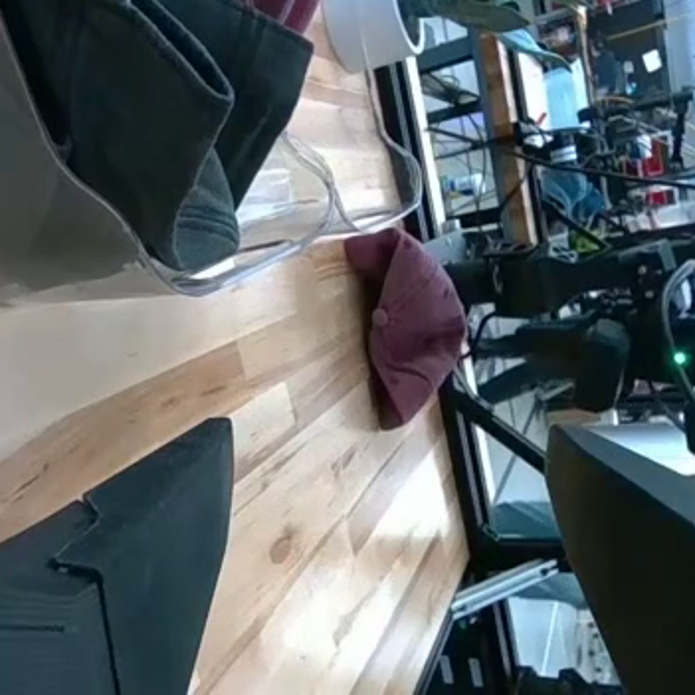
In the wrist camera image, does the maroon hat need to be moved right or left to be at the cloth near <161, 70>?
left
Measured from the camera, is the maroon hat farther or closer than the cloth near <161, 70>?
farther
Does the width of the maroon hat fall short of 0.14 metres? Answer yes or no.
Yes.
Please state whether the cloth near <161, 70> is down or up from the maroon hat in the image frame.
up
